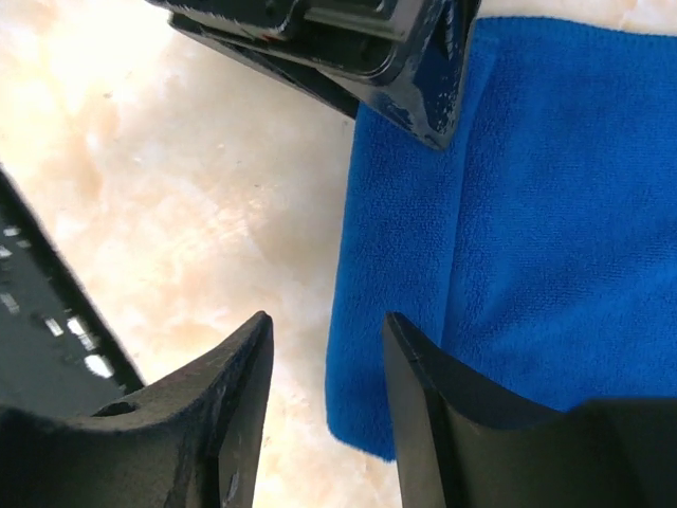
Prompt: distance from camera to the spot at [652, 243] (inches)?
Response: 7.0 inches

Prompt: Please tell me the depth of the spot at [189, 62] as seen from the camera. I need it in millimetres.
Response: 174 millimetres

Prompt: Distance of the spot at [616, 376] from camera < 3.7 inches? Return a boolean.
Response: False

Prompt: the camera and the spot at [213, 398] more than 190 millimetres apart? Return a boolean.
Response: False

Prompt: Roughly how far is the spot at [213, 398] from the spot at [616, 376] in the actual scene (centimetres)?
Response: 17.1 centimetres

